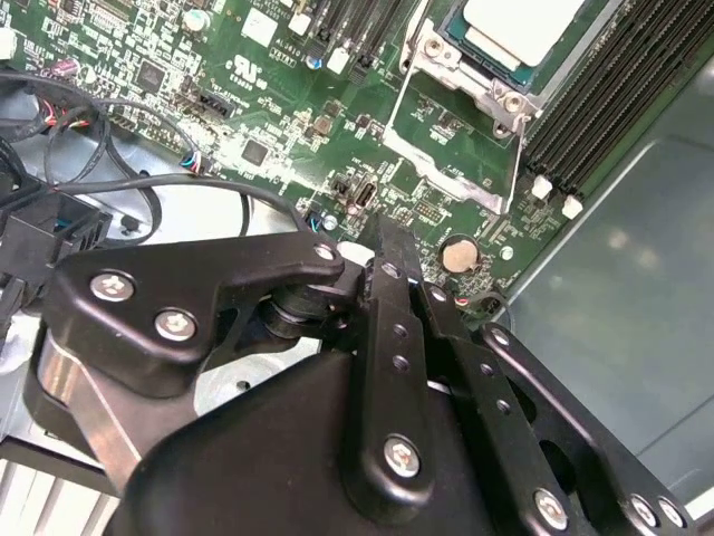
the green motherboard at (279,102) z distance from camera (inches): 8.5
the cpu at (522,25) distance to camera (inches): 7.5
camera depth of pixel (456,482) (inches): 2.9
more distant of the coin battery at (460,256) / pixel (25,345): coin battery at (460,256)
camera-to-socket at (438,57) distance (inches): 7.9
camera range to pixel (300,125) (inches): 8.7
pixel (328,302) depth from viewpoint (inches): 4.5
